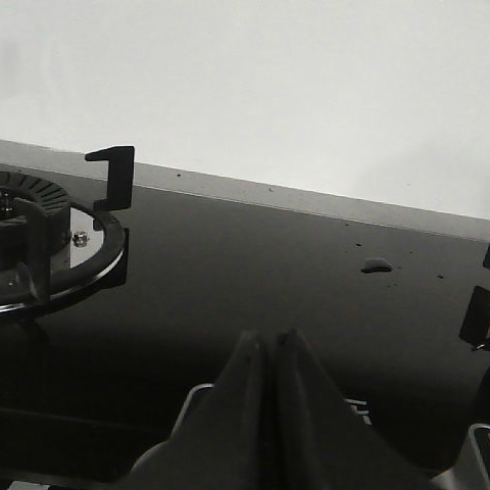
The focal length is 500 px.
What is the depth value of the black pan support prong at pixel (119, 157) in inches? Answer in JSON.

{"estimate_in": 14.9}

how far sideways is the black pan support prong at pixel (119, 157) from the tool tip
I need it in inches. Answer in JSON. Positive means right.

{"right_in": -4.3}

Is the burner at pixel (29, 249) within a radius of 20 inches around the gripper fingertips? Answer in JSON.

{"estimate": true}

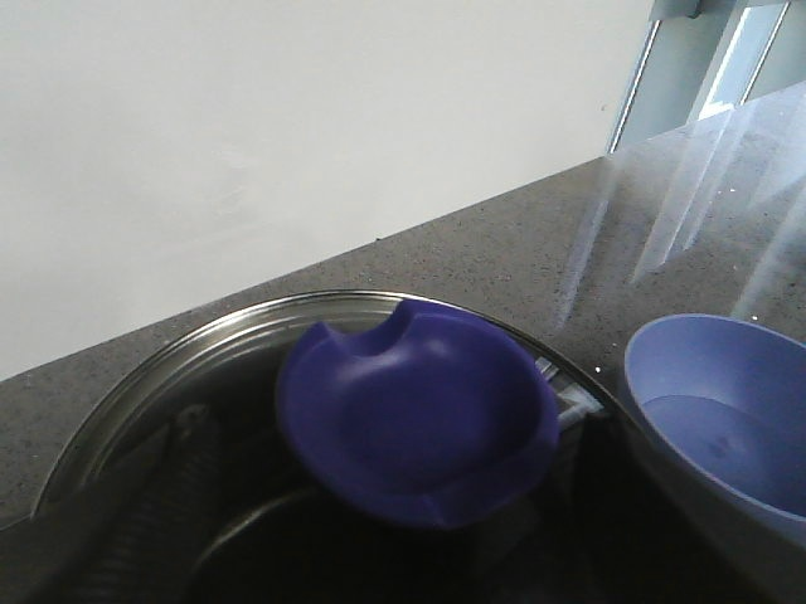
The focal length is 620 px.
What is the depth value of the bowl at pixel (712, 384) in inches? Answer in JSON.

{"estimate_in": 15.5}

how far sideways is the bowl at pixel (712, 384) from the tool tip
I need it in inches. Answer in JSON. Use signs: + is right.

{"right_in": 7.8}

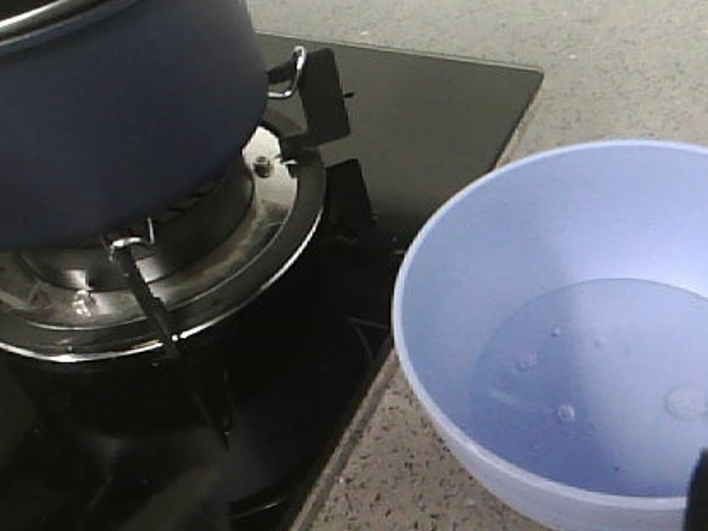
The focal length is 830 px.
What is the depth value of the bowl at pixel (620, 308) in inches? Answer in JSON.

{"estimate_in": 12.8}

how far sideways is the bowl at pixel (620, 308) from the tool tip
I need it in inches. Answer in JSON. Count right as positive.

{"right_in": 2.5}

